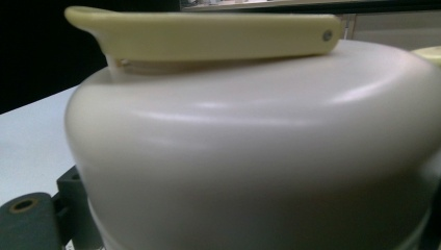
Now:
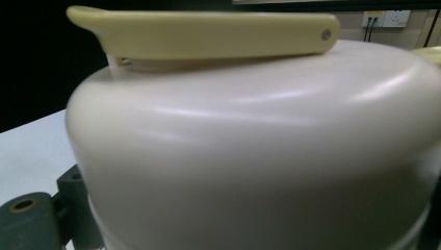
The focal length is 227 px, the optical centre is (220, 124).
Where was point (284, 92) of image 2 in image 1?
moved
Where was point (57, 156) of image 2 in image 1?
[15, 140]
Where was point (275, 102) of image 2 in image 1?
moved
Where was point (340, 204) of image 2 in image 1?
on the gripper
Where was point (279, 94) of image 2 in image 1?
moved
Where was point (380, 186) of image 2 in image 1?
on the gripper
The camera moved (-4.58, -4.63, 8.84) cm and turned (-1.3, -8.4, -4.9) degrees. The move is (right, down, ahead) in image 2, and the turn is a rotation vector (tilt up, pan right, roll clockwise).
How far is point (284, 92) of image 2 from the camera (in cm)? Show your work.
Match in image 1: it moved, so can't triangulate
Depth ≈ 5.2 cm
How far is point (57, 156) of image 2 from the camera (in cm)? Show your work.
Match in image 1: (15, 140)
Lens distortion: small
Without the rotation = (15, 140) rotated by (1.3, 8.4, 4.9) degrees = (68, 119)
Parallax in y = 119 - 156 = -37 px
Pixels from centre = 119 - 124 = -5 px
Depth = (focal length * move down - pixels from centre * move ahead) / parallax = (227 * (-4.63) - (-5) * 8.84) / (-37) = (-1051.01 - (-44.2)) / (-37) = -1006.81 / (-37) = 27.2 cm
